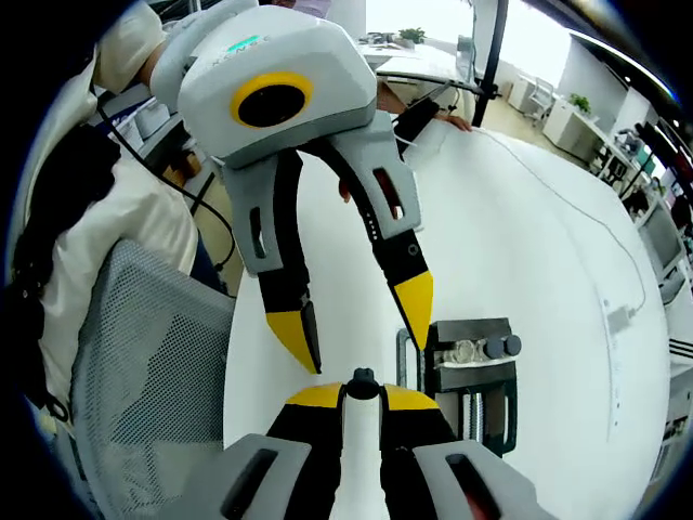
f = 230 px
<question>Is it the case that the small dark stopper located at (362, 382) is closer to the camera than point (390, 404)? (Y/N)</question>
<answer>N</answer>
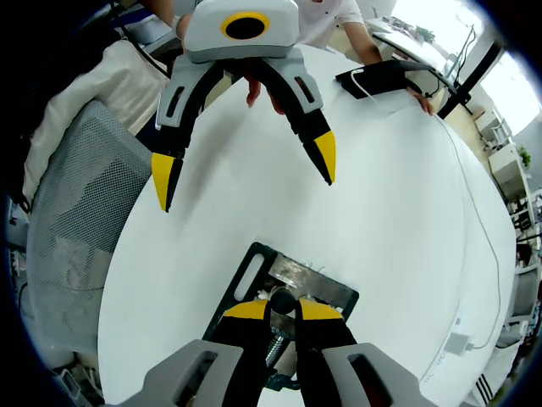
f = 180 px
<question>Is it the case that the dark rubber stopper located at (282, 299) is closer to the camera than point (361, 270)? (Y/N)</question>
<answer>Y</answer>
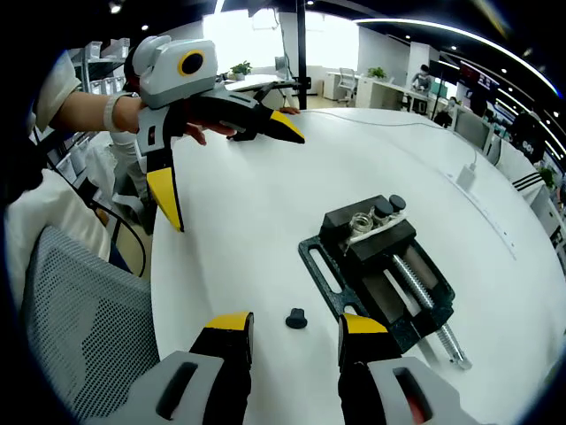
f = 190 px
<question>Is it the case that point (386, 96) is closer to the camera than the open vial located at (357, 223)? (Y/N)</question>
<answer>N</answer>
